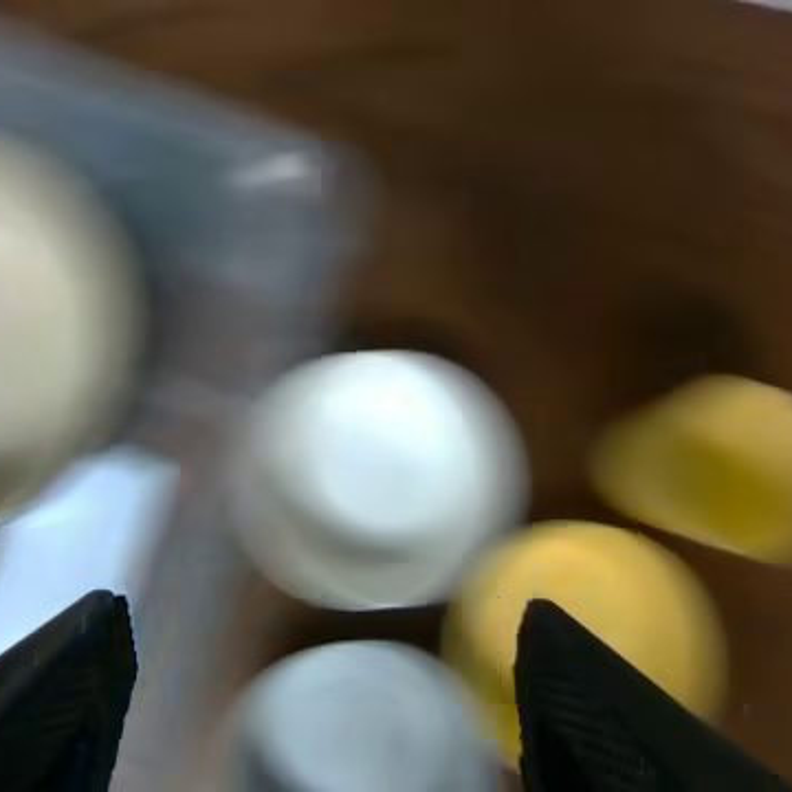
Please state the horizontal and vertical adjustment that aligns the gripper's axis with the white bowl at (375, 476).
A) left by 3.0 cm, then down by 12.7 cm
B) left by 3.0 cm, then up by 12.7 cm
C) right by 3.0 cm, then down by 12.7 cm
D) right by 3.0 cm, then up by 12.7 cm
C) right by 3.0 cm, then down by 12.7 cm
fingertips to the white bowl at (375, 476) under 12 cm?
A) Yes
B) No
B) No
